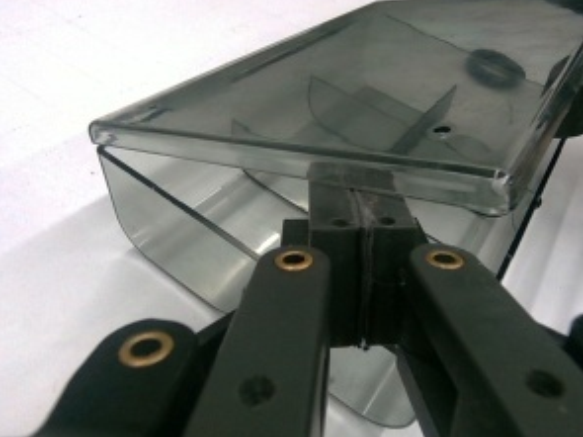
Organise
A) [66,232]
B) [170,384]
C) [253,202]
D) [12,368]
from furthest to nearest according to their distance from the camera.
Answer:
[253,202] > [66,232] > [12,368] > [170,384]

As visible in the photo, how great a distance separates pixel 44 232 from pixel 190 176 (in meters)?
0.061

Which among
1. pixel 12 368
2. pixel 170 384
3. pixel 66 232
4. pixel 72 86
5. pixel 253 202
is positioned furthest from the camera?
pixel 72 86

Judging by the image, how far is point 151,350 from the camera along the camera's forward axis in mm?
63

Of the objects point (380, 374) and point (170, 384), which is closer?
point (170, 384)

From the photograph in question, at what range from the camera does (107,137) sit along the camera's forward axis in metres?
0.142

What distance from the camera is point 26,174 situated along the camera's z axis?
18.4cm

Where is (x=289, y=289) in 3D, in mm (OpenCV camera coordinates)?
(0, 11, 67)

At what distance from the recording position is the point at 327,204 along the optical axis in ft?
0.293

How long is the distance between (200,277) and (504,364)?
0.367 ft

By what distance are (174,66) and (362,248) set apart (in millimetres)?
218

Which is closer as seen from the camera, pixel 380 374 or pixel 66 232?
pixel 380 374

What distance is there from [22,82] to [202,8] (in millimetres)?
142

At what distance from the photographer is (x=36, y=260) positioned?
0.157 m

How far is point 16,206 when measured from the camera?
172 millimetres

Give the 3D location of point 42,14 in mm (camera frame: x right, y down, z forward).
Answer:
(-156, -128, 279)

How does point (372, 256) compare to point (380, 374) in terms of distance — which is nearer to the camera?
point (372, 256)

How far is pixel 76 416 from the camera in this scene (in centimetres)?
5.0

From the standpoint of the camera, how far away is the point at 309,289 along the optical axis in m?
0.066

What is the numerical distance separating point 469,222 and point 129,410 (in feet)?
0.593

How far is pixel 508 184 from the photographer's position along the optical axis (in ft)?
0.258

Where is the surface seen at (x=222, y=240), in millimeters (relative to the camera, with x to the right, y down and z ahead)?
(-19, 6, 120)

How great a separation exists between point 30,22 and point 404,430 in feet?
0.986
